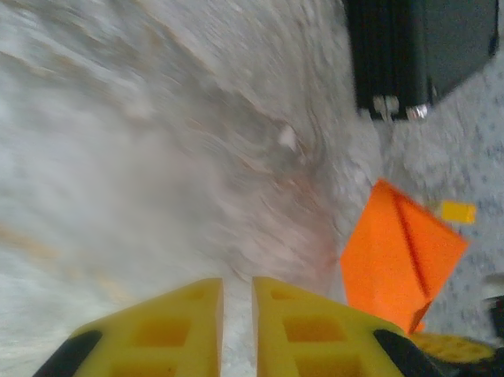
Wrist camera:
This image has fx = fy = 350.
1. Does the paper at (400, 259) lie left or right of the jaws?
right
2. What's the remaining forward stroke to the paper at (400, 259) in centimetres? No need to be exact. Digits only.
14
